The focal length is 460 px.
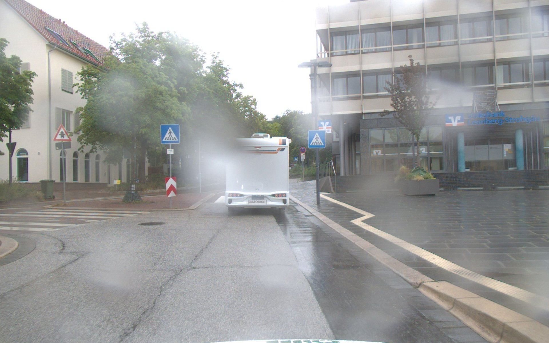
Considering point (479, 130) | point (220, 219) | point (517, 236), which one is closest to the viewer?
point (517, 236)

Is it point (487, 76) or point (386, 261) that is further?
point (487, 76)

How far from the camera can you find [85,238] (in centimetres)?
1081

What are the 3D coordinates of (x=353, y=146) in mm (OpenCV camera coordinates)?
(8472, -2408, 52407)

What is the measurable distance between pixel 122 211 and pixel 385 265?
1287 centimetres

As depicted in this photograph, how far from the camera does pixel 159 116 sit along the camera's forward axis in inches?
802

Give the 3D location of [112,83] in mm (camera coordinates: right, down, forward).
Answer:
(-7827, -3820, 21707)

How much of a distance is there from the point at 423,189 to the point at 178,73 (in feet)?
73.3

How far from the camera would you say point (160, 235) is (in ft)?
36.8

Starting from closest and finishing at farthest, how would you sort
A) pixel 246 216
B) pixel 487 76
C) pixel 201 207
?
pixel 246 216 → pixel 201 207 → pixel 487 76

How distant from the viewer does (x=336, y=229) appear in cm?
1216

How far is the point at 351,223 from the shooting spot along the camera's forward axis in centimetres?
1284

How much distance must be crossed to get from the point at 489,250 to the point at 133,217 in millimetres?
11159

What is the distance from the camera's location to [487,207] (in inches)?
611

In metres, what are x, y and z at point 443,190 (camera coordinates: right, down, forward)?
(7.75, 0.99, 21.70)

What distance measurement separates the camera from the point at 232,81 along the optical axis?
42438mm

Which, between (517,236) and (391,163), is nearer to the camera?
(517,236)

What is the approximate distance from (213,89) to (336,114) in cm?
1182

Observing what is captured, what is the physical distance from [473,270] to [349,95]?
37665 millimetres

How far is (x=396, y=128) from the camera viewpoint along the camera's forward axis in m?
32.8

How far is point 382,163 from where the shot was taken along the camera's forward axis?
33155 mm

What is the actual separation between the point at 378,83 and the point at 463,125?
8726 millimetres

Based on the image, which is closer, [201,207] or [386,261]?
[386,261]
